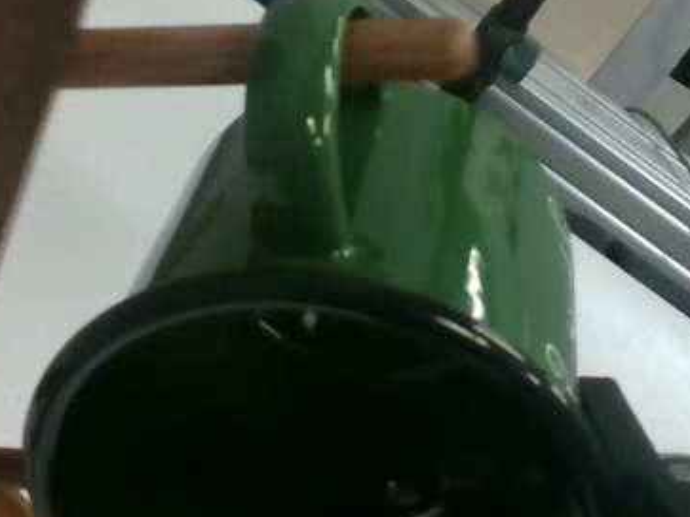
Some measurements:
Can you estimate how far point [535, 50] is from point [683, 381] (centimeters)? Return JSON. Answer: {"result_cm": 21.9}
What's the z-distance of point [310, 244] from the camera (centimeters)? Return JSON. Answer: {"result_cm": 13.6}
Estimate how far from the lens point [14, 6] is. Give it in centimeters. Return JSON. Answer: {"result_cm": 16.3}
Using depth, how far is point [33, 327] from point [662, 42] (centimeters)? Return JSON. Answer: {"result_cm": 69.0}
